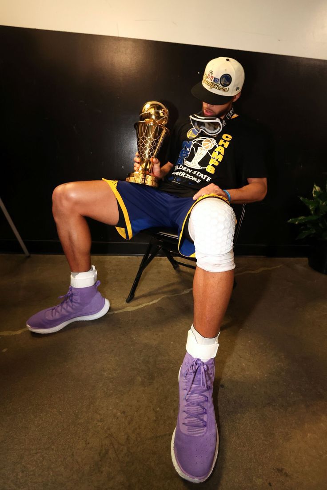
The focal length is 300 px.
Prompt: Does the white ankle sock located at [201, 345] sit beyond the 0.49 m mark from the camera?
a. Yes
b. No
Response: a

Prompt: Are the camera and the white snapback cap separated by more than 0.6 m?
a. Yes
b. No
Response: a

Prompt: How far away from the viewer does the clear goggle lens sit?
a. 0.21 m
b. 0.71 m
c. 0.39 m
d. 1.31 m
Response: d

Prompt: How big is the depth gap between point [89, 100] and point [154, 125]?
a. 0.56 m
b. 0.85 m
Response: a

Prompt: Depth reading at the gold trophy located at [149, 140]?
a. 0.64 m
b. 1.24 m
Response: b

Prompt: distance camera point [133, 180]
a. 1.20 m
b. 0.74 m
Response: a

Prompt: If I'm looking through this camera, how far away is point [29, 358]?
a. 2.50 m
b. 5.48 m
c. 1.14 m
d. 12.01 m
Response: c

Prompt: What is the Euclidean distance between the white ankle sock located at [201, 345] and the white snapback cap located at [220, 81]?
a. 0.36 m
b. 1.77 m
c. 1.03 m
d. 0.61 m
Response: c

